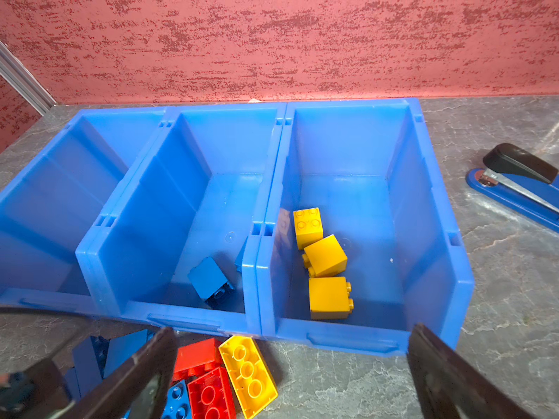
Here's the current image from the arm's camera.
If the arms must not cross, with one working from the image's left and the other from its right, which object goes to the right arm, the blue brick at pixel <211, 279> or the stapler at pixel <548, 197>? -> the stapler
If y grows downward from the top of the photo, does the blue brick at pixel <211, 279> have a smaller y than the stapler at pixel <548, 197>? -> no
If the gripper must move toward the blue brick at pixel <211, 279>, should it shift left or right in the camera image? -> left
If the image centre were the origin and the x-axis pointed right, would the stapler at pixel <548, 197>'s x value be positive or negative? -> positive
